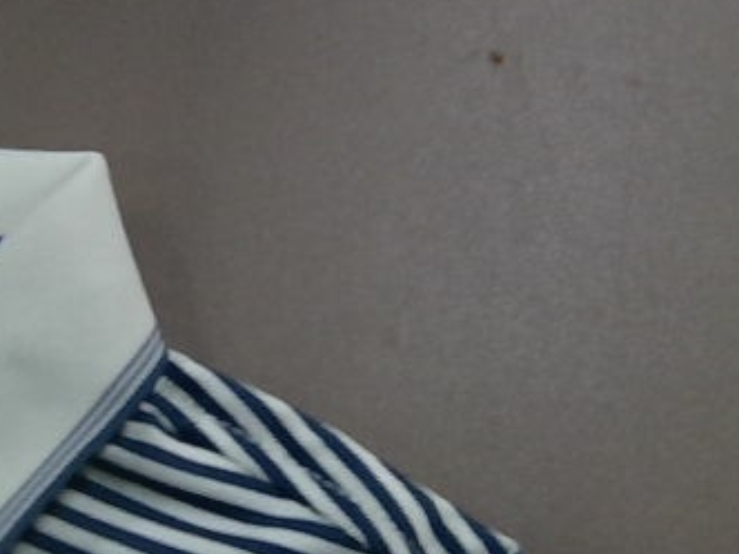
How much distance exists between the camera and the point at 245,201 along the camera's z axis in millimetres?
214

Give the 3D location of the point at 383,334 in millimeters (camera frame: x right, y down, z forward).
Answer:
(3, 12, 209)

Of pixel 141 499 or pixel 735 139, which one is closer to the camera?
pixel 141 499

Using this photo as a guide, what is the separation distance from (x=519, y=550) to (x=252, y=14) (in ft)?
0.417

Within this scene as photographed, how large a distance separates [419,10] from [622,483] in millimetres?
111

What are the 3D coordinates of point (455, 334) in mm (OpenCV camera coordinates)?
(17, 12, 211)

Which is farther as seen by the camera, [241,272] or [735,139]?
[735,139]

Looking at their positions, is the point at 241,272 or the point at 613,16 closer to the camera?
the point at 241,272

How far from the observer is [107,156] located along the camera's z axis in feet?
0.701

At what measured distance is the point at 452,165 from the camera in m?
0.225

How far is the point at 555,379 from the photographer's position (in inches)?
8.30

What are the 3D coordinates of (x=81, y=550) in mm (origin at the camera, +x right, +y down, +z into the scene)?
(-51, 49, 177)

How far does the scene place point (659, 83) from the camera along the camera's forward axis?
24.0cm

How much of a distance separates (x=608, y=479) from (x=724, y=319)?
4.3 centimetres

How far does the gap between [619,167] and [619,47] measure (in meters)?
0.030

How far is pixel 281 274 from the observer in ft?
0.689

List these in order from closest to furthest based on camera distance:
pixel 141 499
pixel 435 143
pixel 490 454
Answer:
pixel 141 499 < pixel 490 454 < pixel 435 143

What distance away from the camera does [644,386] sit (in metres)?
0.213

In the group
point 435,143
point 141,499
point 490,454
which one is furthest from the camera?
point 435,143

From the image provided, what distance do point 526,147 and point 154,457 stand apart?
10.4 centimetres

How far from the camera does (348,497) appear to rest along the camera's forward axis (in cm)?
18.8

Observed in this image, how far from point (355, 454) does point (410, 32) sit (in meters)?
0.098

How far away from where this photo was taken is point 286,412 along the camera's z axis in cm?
19.3
